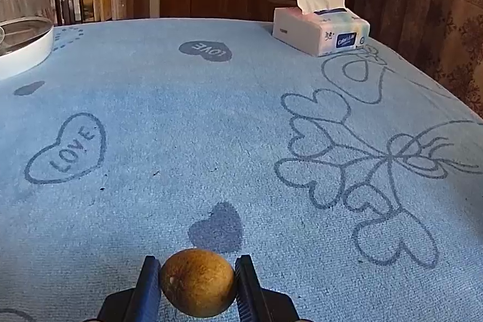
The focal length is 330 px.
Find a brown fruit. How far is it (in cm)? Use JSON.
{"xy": [196, 278], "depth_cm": 10.7}
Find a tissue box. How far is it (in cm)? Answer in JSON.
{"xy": [319, 33], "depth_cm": 38.2}
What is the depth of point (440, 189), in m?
0.212
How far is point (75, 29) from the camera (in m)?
0.444
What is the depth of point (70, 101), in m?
0.282
